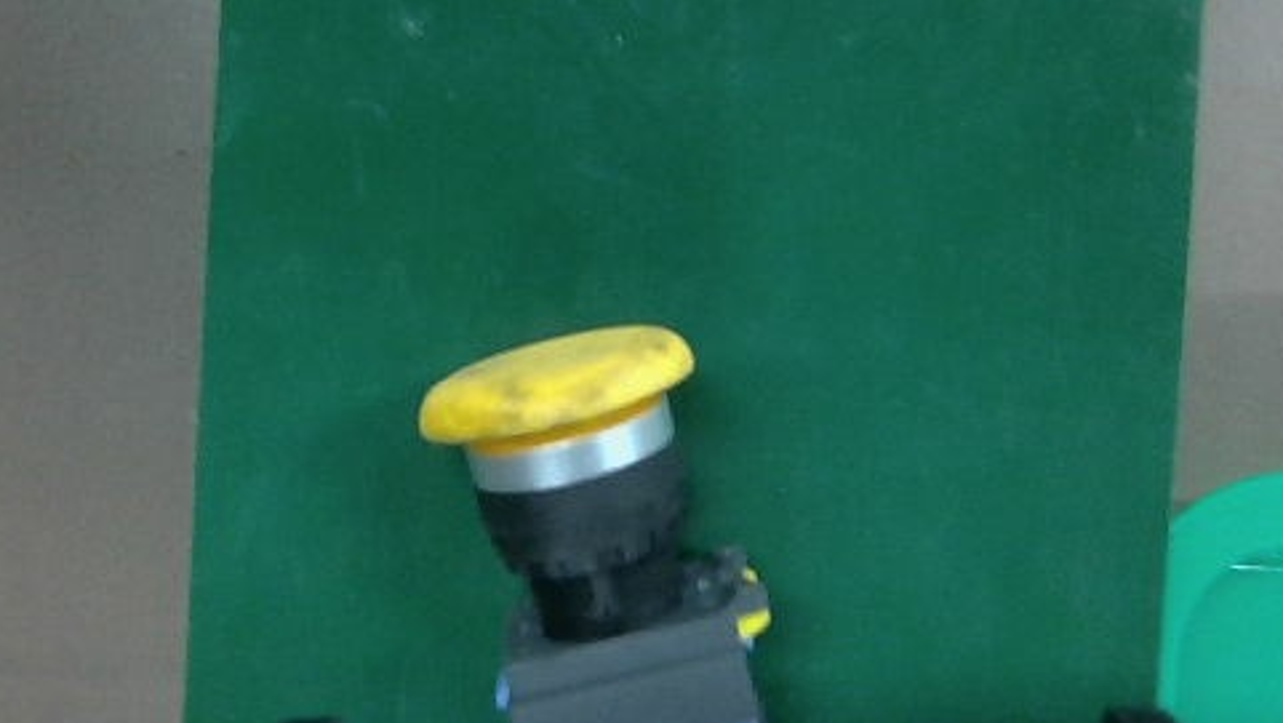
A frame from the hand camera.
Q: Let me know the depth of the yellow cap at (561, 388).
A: 16.1cm
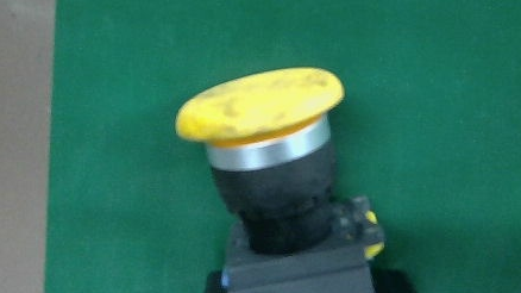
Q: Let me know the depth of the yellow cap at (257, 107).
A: 11.8cm
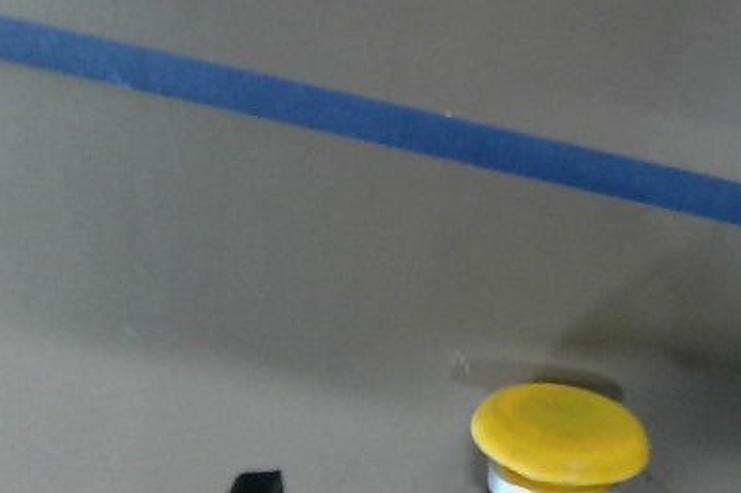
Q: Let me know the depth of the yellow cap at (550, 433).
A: 18.2cm
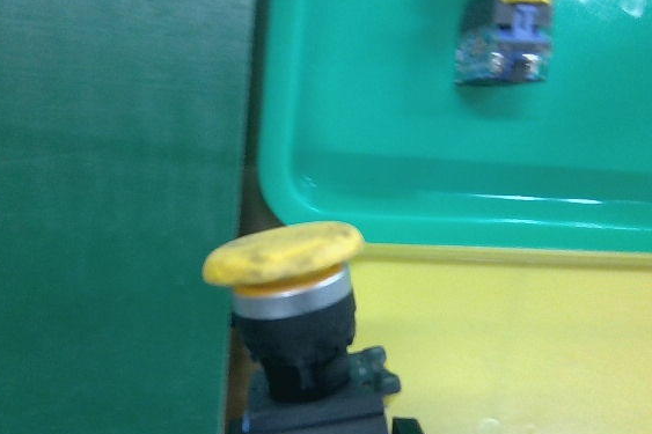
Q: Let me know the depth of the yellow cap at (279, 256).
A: 12.6cm
